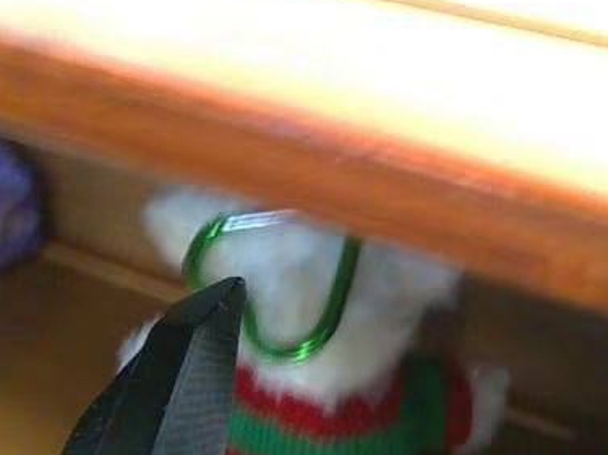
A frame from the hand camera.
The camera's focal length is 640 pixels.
<question>What's the depth of the surface at (376, 441) in this frame? Roughly is fine.</question>
<answer>~217 mm</answer>
<question>What's the depth of the surface at (573, 285) in this frame? Roughly is fine.</question>
<answer>~71 mm</answer>
<question>What's the depth of the surface at (433, 185) in this frame? Roughly is fine.</question>
<answer>~71 mm</answer>
<question>What's the depth of the surface at (284, 162) in this frame? Roughly is fine.</question>
<answer>~77 mm</answer>
<question>What's the depth of the surface at (98, 437) in this frame? Roughly is fine.</question>
<answer>~76 mm</answer>
